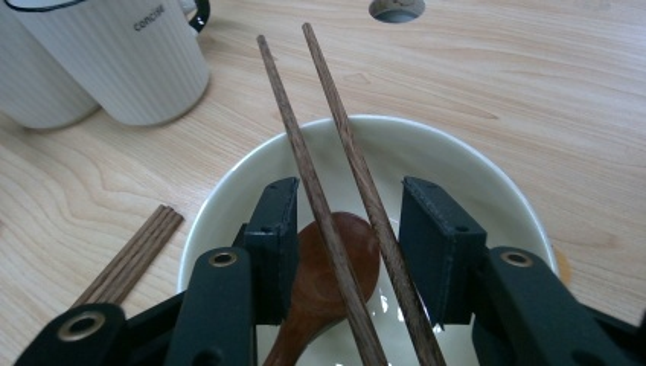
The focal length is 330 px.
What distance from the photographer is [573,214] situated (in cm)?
17.5

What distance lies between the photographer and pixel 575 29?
0.251m

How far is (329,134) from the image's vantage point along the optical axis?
14.2 centimetres

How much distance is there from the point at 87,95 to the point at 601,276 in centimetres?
35.2

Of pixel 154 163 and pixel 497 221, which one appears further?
pixel 154 163

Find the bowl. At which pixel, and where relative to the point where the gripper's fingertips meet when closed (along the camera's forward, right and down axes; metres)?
(463, 174), offset (0.016, 0.046, -0.010)

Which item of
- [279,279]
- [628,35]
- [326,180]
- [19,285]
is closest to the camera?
[279,279]

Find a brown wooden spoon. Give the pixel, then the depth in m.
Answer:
[314, 270], 0.137 m

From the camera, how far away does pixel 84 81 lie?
0.217m

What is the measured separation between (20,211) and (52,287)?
73 mm

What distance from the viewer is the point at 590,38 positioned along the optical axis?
9.61 inches

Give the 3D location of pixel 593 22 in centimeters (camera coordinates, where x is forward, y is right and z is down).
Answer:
(25.3, 20.9, -12.3)

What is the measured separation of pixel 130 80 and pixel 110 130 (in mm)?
66

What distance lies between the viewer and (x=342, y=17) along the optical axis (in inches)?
11.77

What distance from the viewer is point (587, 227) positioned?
0.170m

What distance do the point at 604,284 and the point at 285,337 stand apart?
0.153 m

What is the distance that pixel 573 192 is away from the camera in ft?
0.596

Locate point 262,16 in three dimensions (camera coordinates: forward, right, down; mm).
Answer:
(317, -57, -160)

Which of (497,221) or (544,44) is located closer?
(497,221)
